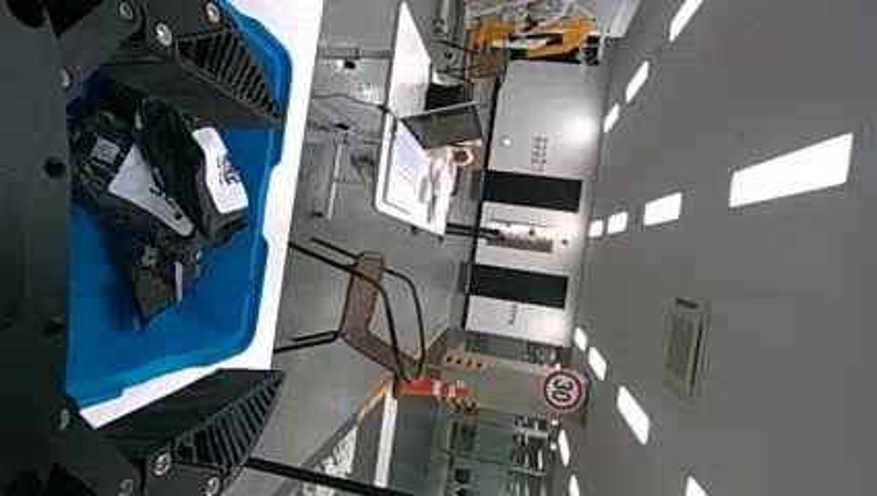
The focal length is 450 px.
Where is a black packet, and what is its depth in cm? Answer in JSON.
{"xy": [180, 143], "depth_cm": 35.9}
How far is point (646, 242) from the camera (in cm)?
576.3
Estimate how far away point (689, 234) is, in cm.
441.2
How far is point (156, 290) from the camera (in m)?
0.398
